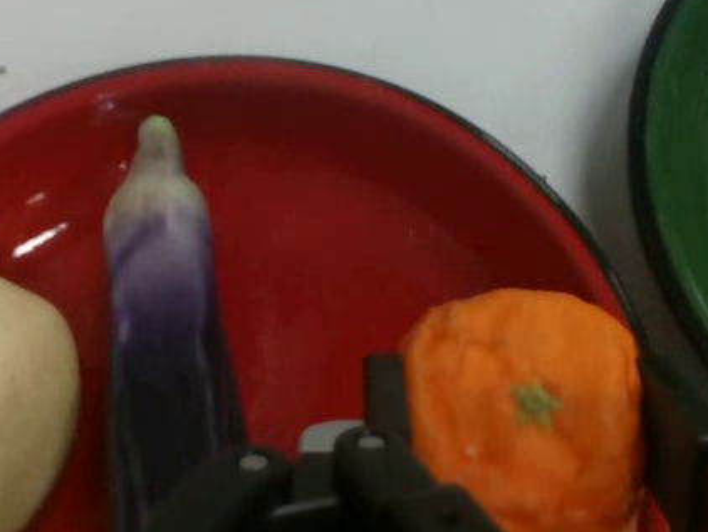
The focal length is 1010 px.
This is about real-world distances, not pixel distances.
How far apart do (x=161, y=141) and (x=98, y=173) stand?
0.028m

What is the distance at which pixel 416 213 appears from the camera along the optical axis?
29.4cm

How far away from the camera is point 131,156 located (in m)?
0.304

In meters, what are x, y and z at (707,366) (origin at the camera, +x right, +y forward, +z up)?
(0.087, 0.253, -0.025)

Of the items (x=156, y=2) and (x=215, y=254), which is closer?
(x=215, y=254)

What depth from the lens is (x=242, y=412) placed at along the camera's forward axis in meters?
0.277

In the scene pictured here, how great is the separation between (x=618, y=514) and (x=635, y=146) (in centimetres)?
13.6

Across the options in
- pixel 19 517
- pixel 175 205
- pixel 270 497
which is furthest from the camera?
pixel 175 205

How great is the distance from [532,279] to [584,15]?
104 mm

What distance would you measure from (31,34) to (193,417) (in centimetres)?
16.2

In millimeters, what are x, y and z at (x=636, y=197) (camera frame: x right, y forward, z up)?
(75, 269, 18)

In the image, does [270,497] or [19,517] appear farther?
[19,517]

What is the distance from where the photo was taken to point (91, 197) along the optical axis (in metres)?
0.305

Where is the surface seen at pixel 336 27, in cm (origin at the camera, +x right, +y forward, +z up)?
(-0.6, 33.4, 7.9)

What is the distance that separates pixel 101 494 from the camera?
27.8 cm

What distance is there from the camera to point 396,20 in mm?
333

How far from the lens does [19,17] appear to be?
346 mm

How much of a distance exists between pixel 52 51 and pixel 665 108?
0.199m

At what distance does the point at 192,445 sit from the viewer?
0.252 meters

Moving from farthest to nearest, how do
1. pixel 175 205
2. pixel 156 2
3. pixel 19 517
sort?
pixel 156 2 → pixel 175 205 → pixel 19 517

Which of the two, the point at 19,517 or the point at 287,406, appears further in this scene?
the point at 287,406

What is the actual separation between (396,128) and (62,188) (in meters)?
0.101

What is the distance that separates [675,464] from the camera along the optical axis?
15.4 cm
